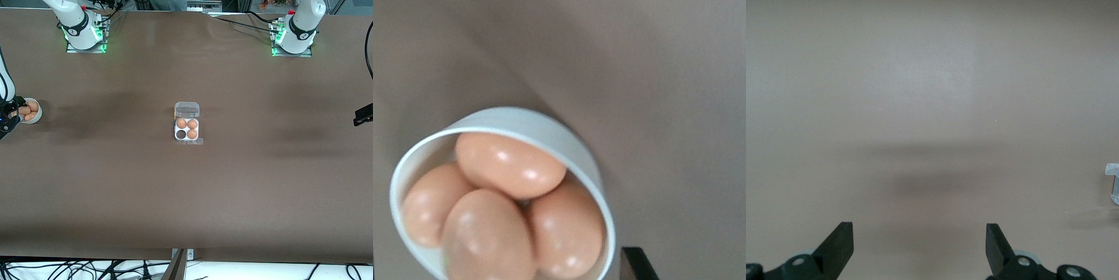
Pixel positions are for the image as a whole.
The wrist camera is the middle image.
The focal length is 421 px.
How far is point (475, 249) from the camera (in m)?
0.194
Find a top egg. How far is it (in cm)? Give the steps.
Position in the image: (488, 253)
Opposite edges: (444, 262), (532, 246)
Apparent size = √((532 - 444)² + (262 - 246)²) = 89 px
Real size ≈ 4.3 cm
Depth = focal length × real size / apparent size = 421 × 4.3 / 89 = 20.3 cm
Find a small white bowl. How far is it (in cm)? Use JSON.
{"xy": [582, 165], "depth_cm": 20.6}
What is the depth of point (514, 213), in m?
0.203
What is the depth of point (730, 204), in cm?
22.9
